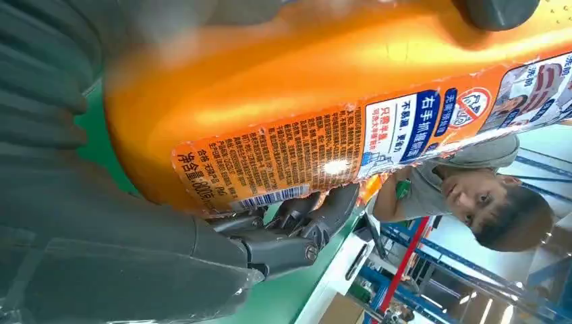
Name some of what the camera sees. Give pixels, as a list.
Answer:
- bottle [303, 88]

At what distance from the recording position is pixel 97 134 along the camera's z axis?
0.212 meters

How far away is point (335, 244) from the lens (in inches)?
33.23
